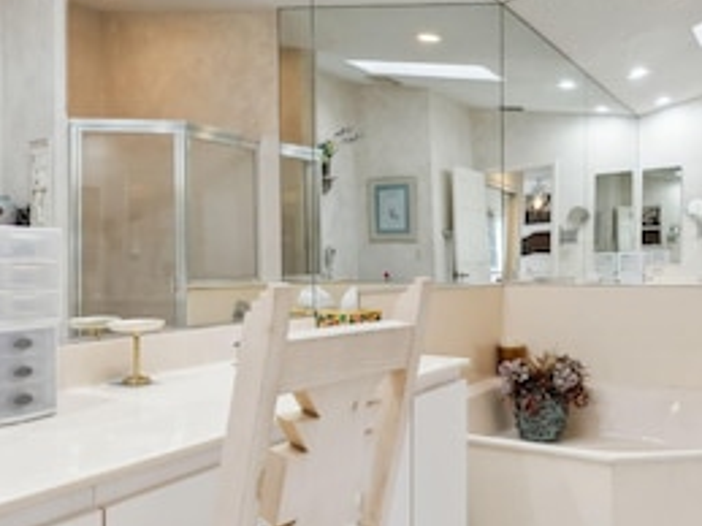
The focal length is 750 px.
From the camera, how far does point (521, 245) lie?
360 centimetres

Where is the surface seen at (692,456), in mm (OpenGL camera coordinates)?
(1048, -598, -2444)

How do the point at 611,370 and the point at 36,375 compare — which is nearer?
the point at 36,375

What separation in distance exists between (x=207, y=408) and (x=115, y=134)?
2.38ft

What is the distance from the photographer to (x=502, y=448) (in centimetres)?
254

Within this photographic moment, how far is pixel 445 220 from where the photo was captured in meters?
3.45

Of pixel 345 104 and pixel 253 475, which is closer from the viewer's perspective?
pixel 253 475

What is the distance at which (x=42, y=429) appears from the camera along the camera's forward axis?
1.30 metres

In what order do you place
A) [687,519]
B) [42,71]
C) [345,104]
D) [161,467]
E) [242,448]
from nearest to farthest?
[242,448] → [161,467] → [42,71] → [687,519] → [345,104]

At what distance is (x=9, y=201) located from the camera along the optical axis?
1.54m

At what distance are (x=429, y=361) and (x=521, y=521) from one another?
2.36 feet

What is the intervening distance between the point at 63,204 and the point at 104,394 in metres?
0.44

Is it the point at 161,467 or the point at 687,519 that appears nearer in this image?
the point at 161,467

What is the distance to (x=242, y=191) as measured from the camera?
2.22 meters

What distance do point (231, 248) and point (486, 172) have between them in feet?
5.86

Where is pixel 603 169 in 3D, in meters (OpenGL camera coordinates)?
(1.12, 0.43, -3.47)

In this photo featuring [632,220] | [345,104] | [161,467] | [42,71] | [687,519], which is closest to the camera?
[161,467]

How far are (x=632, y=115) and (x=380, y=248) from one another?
51.4 inches

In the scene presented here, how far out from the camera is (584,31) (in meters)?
3.53

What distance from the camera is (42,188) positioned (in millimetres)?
1614

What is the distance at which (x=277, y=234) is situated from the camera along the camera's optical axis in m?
2.39

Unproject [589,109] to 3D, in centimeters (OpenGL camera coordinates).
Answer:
(108, 71, -353)

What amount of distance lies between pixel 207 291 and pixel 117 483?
3.39 ft
